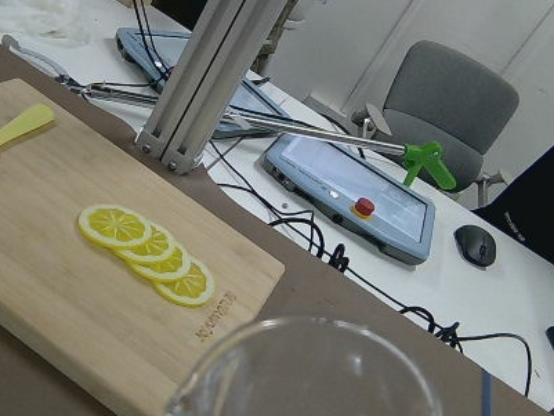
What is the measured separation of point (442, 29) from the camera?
2379 millimetres

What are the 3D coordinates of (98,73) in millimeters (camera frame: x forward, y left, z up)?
(985, 281, 211)

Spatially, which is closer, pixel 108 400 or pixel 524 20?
pixel 108 400

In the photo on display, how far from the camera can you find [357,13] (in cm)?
242.3

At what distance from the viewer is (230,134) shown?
3.367ft

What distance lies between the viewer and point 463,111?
7.022ft

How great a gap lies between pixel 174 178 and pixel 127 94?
13.59 inches

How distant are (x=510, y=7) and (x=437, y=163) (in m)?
1.383

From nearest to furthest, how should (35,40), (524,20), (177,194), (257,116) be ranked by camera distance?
(177,194) < (35,40) < (257,116) < (524,20)

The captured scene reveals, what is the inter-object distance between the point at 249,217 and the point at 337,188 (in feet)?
1.243

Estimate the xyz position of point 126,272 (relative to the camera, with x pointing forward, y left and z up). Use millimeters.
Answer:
(491, 116, -50)

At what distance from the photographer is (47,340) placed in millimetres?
410

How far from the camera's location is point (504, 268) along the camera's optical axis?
3.949 ft

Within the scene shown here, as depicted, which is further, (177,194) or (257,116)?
(257,116)

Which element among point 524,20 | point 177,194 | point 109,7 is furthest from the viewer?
point 524,20

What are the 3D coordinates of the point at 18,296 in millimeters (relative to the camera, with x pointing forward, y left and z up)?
(422, 171, -59)

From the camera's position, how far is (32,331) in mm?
411

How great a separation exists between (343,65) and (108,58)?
1.607 metres

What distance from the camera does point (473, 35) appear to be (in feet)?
7.743

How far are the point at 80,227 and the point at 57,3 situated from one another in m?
0.659

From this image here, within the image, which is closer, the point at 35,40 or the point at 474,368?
the point at 474,368

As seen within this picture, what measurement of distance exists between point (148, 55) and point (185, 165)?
0.479 m

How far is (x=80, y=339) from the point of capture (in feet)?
1.384
